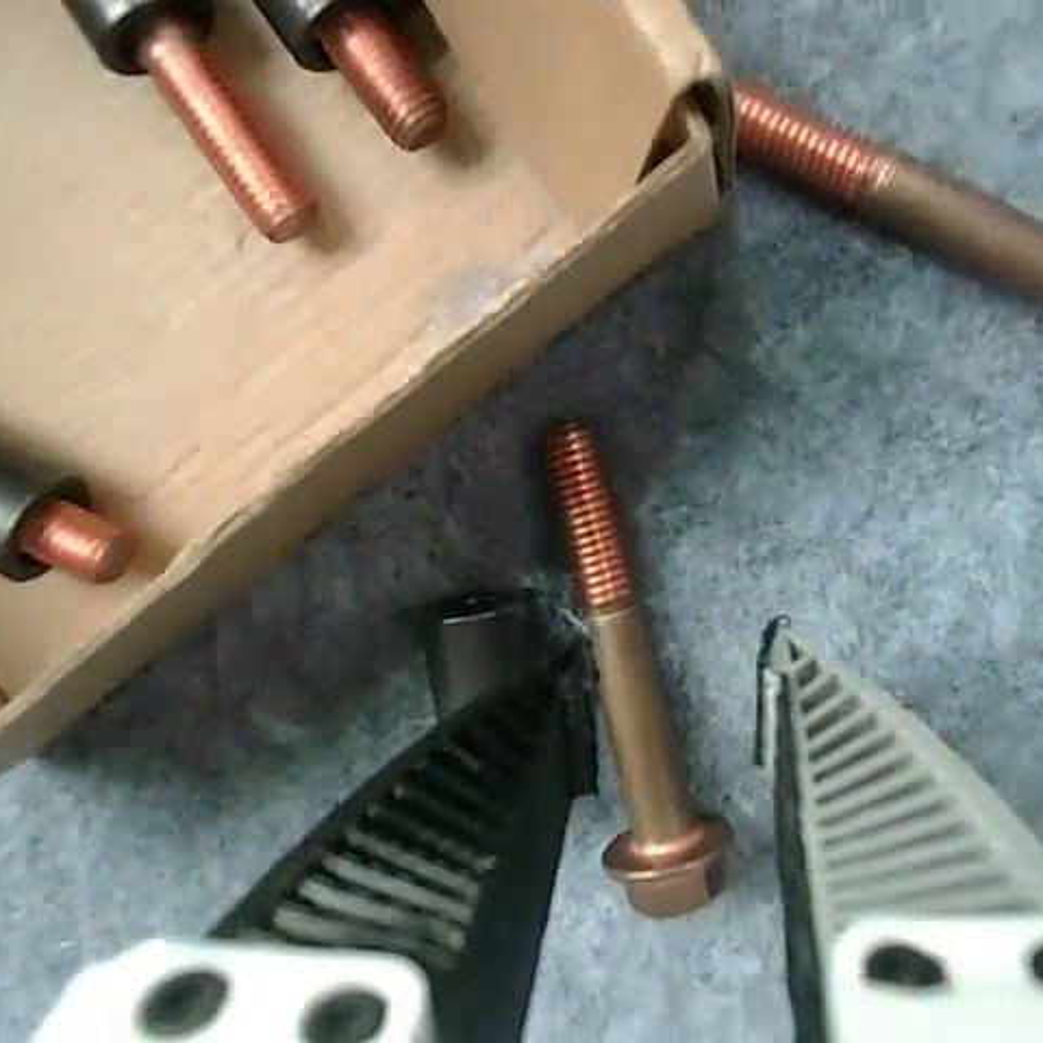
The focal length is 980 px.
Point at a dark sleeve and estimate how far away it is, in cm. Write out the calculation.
Position in the image: (479, 642)
Opposite edges: (429, 664), (546, 607)
Size in pixels = √((546 − 429)² + (664 − 607)²) = 130 px
Physical size ≈ 2.0 cm
Distance = focal length × physical size ÷ size in pixels = 980 × 2.0 ÷ 130 = 15.1 cm
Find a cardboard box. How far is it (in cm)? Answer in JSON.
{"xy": [283, 327], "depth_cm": 15.1}
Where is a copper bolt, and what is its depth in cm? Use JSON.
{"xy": [607, 585], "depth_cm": 14.7}
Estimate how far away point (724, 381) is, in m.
0.149
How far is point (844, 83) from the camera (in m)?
0.141
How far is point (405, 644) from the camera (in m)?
0.160
